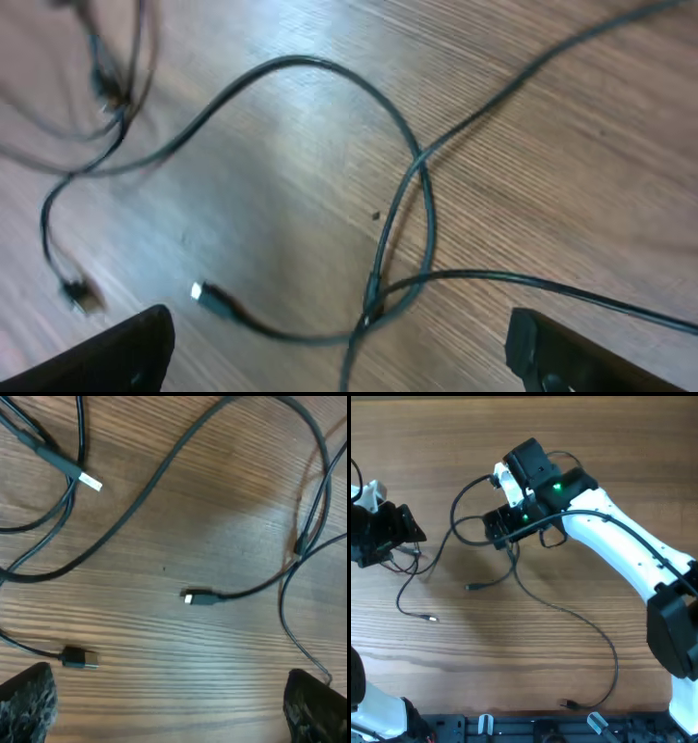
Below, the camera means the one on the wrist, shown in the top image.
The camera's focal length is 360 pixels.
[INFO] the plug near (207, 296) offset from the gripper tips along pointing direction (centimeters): 10
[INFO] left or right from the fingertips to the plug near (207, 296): left
